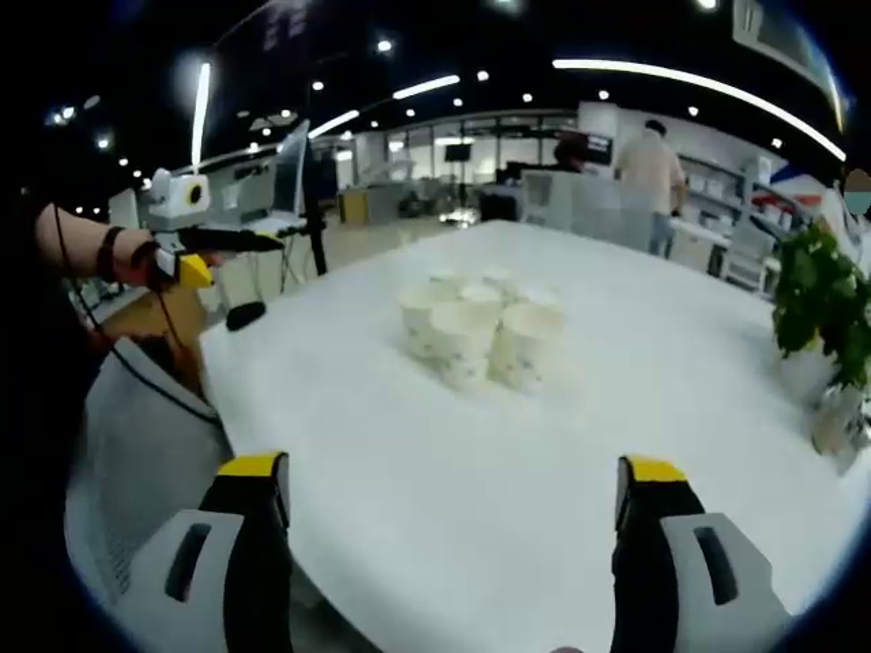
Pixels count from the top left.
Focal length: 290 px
> I'd like the real length of the white paper cup at (464, 327), please. (in centimeters) Number only.
9.9
> What's the white paper cup at (464, 327)'s width in centimeters? Number only.
5.8
> Quick one: depth of the white paper cup at (464, 327) in centimeters? Number only.
29.4
